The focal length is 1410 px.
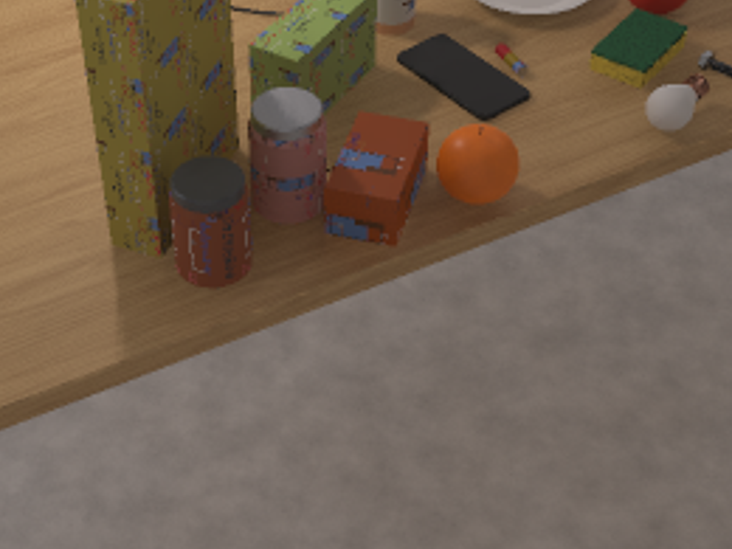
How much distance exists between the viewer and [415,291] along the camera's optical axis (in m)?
2.59

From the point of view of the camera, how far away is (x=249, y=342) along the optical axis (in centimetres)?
248.9

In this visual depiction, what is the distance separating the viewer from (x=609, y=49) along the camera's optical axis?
1606mm

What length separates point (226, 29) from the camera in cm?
140.2

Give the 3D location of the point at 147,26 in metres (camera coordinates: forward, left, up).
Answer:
(1.226, 0.191, 0.218)

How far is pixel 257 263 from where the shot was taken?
4.566 ft

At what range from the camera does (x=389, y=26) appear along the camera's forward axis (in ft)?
5.46

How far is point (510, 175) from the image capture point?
142.2 cm

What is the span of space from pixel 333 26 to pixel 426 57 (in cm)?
16.1

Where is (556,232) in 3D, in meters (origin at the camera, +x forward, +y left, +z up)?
(2.707, -0.351, 0.080)

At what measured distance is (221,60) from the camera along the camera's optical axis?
55.45 inches

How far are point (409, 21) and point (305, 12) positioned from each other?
188 millimetres

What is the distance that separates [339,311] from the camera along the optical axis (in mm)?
2548

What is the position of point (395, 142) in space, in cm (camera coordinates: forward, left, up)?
(143.3, -2.8, 13.3)
